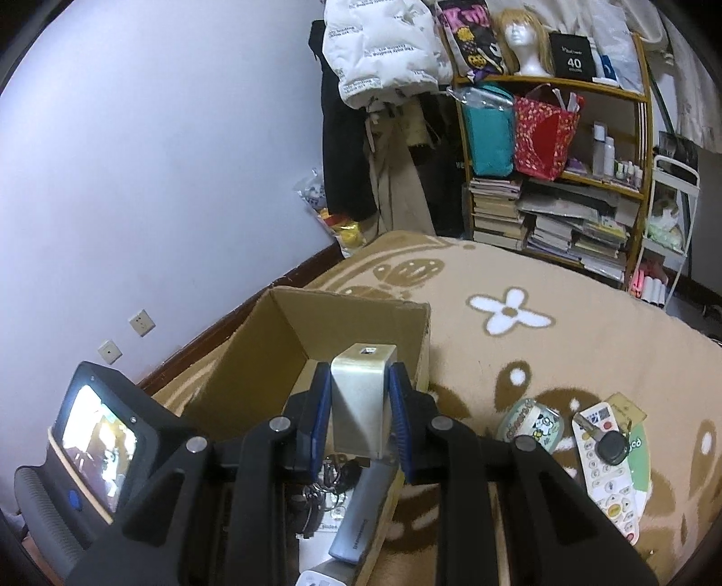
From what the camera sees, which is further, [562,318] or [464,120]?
[464,120]

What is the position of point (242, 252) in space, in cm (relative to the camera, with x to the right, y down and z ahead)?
(-49.8, -19.6, 108.1)

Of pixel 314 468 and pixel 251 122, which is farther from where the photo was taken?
pixel 251 122

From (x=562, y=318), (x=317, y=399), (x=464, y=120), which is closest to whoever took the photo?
(x=317, y=399)

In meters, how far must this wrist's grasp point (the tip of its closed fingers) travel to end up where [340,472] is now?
0.124

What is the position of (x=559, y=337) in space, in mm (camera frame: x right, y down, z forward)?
(230, 44, 261)

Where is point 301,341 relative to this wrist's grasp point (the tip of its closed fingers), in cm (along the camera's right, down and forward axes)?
(-6.5, 0.9, 16.4)

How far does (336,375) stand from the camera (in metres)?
0.108

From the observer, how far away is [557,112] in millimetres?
505

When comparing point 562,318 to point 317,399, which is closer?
point 317,399

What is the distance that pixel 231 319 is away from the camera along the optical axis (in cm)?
113.2

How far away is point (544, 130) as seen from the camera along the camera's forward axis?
577 mm

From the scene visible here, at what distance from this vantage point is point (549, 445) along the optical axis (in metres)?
0.163

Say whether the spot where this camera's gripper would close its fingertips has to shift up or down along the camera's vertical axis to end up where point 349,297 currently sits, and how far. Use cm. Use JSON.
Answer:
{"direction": "up", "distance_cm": 3.8}

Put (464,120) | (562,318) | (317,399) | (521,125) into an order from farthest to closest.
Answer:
(464,120) > (521,125) > (562,318) > (317,399)

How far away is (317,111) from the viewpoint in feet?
3.362

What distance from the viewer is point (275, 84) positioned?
86.0 centimetres

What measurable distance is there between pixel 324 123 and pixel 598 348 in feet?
3.507

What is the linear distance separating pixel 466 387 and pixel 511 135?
0.840 meters

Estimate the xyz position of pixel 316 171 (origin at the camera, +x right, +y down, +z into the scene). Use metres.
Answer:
(-0.197, -0.569, 1.136)

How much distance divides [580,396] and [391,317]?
213mm

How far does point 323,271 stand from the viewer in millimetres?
1379

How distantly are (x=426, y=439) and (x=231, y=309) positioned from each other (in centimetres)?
122.3

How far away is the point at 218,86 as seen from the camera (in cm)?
72.8

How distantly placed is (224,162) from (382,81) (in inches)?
26.36

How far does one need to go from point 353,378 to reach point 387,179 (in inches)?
40.93

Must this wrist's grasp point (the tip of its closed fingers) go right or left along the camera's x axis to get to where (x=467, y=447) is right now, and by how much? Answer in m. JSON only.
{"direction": "right", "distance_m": 0.028}
